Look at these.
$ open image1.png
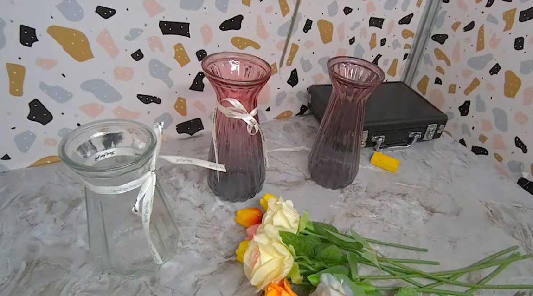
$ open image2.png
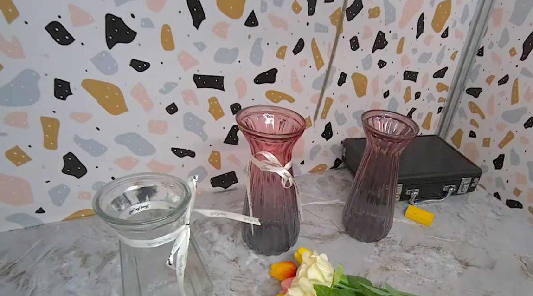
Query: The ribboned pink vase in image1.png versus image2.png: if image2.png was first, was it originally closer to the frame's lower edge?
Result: yes
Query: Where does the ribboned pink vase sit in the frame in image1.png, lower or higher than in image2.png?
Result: higher
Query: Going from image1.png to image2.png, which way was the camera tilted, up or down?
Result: up
